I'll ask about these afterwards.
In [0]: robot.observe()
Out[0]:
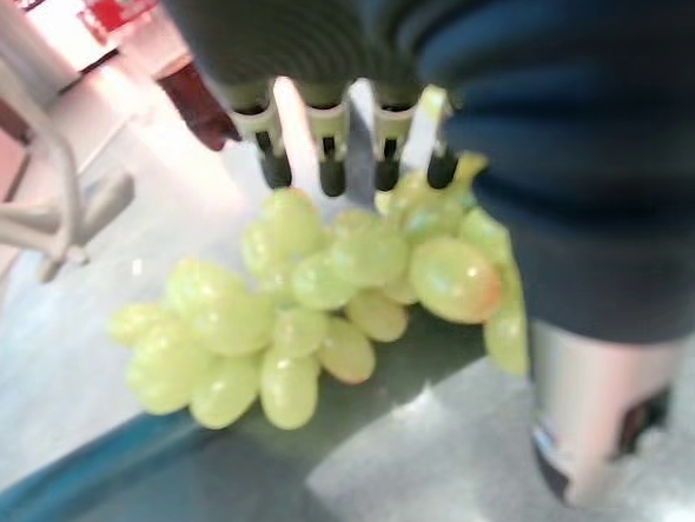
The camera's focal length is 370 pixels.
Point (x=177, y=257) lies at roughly 294 millimetres from the camera.
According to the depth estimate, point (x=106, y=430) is 223 millimetres from the camera.
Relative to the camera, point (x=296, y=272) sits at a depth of 138 millimetres.
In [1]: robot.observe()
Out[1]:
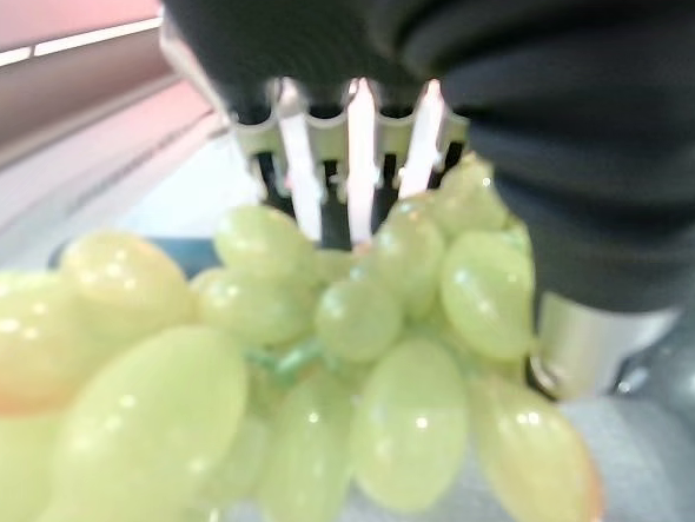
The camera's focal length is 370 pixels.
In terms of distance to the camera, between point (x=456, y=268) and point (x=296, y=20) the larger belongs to point (x=456, y=268).
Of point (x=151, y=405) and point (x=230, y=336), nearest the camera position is point (x=151, y=405).
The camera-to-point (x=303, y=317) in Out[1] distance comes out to 106 millimetres.
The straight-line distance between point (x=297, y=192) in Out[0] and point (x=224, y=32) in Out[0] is 85 millimetres.
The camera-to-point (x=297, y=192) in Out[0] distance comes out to 158 millimetres.
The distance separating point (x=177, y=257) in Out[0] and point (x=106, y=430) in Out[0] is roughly 128 millimetres.
